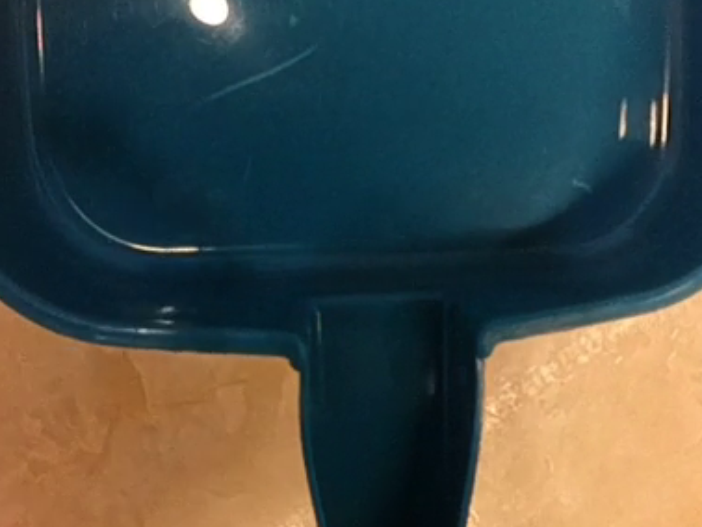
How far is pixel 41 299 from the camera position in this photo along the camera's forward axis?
0.225 ft

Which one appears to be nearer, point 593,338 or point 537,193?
point 537,193

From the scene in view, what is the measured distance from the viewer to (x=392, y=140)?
9.1cm

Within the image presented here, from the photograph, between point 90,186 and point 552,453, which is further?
point 552,453

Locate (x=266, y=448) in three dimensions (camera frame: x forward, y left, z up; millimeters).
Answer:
(160, 21, -46)

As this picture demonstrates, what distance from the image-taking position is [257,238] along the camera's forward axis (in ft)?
0.296

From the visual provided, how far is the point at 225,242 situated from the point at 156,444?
9.0 cm

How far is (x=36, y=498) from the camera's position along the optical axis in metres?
0.156

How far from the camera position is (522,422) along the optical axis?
0.165 m

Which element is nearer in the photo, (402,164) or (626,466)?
(402,164)

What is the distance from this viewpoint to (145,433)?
0.519 ft

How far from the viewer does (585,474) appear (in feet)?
0.545

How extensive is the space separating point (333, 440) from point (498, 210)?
0.040m

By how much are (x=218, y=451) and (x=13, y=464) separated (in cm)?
5.8

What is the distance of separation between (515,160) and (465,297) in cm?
2.6

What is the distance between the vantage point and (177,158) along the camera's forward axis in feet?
0.291

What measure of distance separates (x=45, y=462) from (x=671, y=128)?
0.536 feet

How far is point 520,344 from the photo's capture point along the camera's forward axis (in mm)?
164

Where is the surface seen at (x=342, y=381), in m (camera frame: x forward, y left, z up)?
(0.076, 0.001, -0.014)

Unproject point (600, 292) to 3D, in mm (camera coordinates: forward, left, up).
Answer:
(77, -31, -4)

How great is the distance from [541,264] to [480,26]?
36 millimetres
